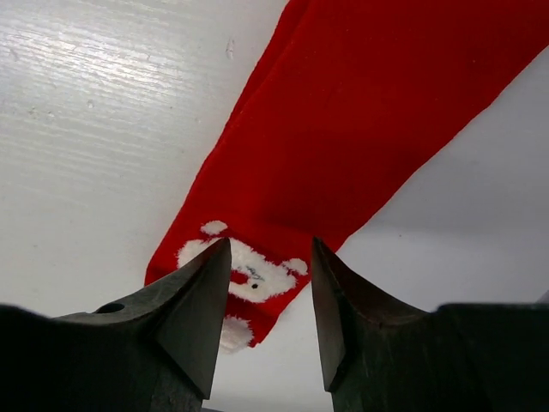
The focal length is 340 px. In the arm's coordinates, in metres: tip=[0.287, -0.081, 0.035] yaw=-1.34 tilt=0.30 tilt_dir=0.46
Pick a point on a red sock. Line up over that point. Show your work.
Red sock: pixel (358, 89)
Going straight down, the gripper lands at: (273, 220)
Offset right in the picture ≈ 0.034 m
Offset up in the picture ≈ 0.064 m
Picture right, in the arm's axes = (cos(yaw), sin(yaw)) = (cos(-1.34), sin(-1.34)) = (0.229, -0.973)
Picture up, in the arm's axes = (-sin(yaw), cos(yaw)) = (0.973, 0.229)
Move = offset right · picture right + offset up · picture up = 0.034 · (0.229, -0.973) + 0.064 · (0.973, 0.229) = (0.070, -0.018) m
Target = tip + move = (0.287, -0.081) + (0.070, -0.018) = (0.357, -0.099) m
Length of the move = √(0.070² + (-0.018)²) = 0.072 m
Lined up before moving (within 0.02 m)? 0.072 ≥ 0.02, so no
